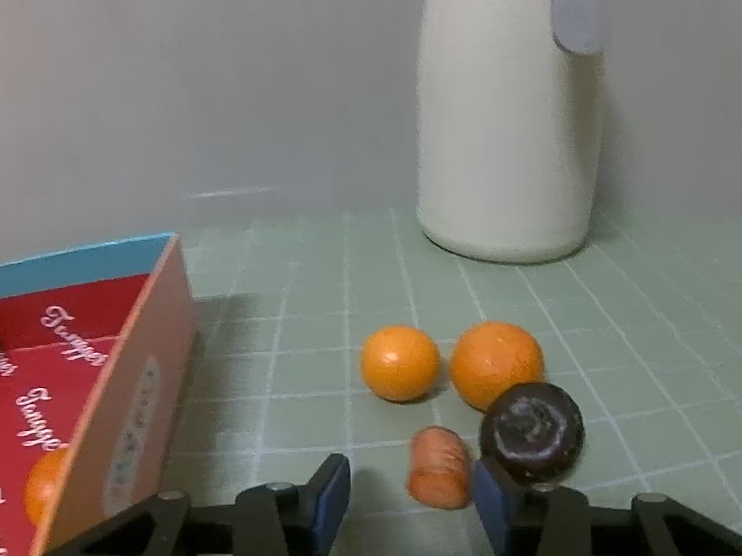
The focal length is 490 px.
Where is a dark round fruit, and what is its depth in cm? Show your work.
Location: (532, 436)
Edge pixels: (491, 405), (577, 460)
Size in the image = sqrt((577 - 491)**2 + (460 - 405)**2) = 102 px
True size ~ 3.7 cm
Distance = focal length * true size / size in the image = 490 * 3.7 / 102 = 17.8 cm
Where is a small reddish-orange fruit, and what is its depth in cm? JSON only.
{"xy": [438, 467], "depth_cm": 16.0}
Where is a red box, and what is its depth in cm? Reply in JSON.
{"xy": [141, 389], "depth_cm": 16.1}
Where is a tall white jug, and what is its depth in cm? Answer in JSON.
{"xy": [504, 100], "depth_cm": 25.8}
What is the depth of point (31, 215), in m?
0.396
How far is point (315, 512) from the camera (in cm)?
10.5
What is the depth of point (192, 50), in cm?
34.3
